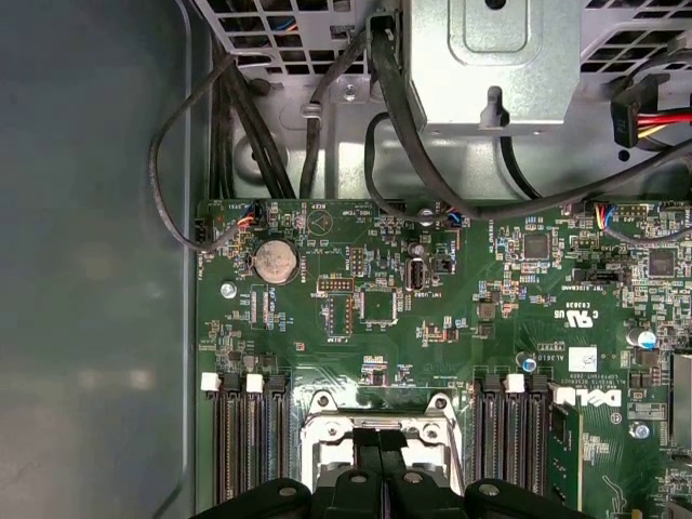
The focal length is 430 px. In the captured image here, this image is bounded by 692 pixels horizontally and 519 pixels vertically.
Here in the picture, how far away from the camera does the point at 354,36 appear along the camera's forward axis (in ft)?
0.571

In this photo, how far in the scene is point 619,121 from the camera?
0.166m

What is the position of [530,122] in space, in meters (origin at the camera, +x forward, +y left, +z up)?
(0.121, -0.053, 0.041)

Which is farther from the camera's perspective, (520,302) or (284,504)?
(520,302)

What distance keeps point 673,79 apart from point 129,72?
0.808 feet

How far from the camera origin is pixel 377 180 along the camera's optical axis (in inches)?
8.57

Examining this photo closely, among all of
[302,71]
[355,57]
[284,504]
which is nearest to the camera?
[284,504]

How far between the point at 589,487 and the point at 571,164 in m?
0.156

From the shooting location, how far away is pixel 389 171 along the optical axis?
0.218m

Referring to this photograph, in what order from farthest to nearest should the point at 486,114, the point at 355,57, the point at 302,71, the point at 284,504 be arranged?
the point at 302,71 → the point at 355,57 → the point at 486,114 → the point at 284,504

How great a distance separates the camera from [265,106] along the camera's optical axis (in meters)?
0.224

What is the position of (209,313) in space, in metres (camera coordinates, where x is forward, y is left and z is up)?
(0.208, 0.067, -0.023)

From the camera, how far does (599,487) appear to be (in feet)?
0.655

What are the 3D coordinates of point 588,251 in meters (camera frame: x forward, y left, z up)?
(0.200, -0.114, 0.007)

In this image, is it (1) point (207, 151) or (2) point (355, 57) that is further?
(1) point (207, 151)

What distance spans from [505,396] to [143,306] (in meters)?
0.158

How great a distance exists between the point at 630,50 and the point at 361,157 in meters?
0.126

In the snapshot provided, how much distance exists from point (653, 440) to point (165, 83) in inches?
10.74

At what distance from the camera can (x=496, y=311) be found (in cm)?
20.2

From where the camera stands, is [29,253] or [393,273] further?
[393,273]

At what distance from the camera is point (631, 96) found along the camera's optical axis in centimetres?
15.8

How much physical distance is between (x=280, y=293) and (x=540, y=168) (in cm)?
14.3

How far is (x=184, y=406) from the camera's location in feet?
0.657
